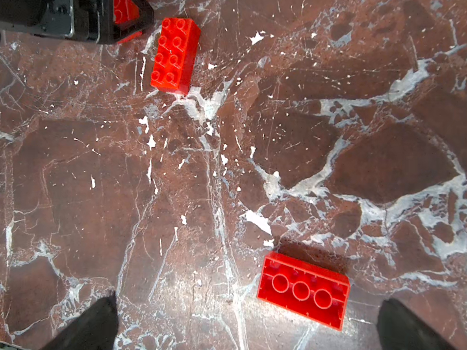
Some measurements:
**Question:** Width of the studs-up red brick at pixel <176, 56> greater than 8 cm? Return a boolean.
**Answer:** false

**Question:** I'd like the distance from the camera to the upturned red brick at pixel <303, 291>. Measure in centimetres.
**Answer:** about 20.3 cm

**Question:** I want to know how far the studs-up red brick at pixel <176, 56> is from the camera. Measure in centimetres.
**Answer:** about 24.7 cm

